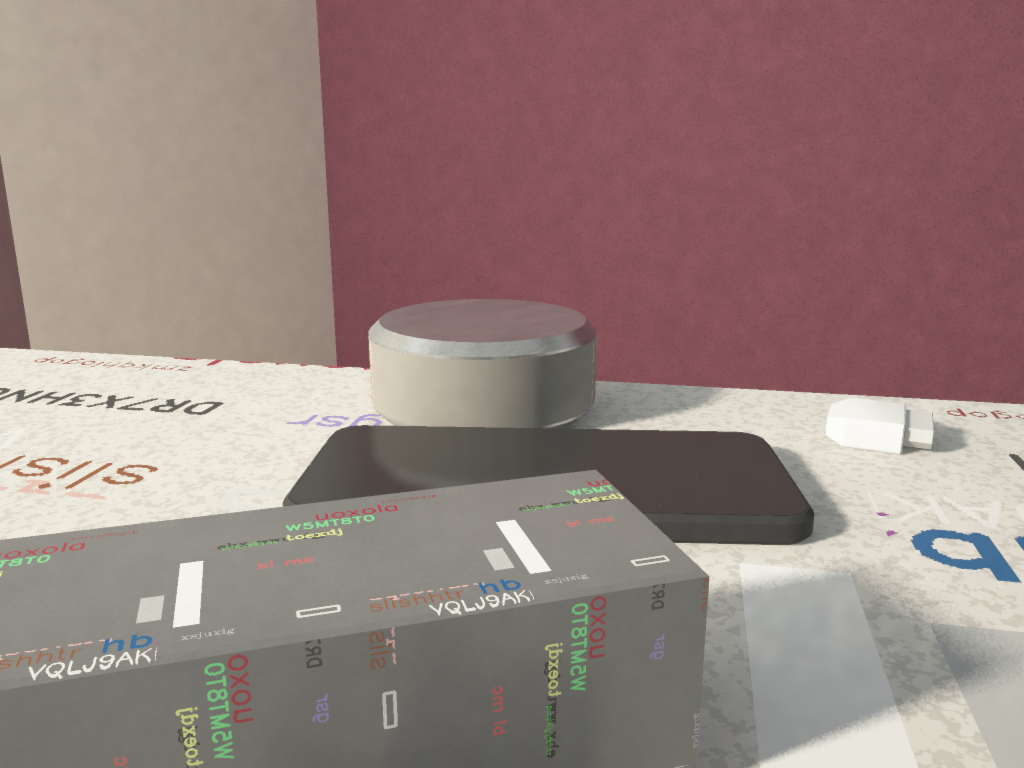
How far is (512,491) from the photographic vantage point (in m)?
0.161

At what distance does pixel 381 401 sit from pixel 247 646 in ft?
0.662

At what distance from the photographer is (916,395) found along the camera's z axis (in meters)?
2.393

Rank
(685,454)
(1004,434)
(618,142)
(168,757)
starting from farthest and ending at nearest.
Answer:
(618,142) > (1004,434) > (685,454) > (168,757)

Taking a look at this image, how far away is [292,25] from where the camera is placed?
298.0 cm

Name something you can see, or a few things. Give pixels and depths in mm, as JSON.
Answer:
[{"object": "plug", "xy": [879, 426], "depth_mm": 288}]

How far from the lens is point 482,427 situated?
29.0cm

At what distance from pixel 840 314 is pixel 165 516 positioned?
7.972ft

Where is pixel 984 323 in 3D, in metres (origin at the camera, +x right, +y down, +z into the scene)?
(1.223, -0.157, 2.268)

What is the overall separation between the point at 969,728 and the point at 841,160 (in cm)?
241.8

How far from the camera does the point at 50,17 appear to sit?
225.6 centimetres

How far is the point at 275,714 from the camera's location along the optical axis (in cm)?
11.7

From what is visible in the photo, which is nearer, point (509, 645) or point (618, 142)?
point (509, 645)

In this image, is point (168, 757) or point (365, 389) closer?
point (168, 757)

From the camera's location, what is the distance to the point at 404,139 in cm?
301.7

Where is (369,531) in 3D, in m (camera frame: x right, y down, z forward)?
(-0.024, 0.024, 0.145)

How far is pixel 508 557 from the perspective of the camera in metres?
0.136

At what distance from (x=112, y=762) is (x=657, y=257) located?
103.83 inches
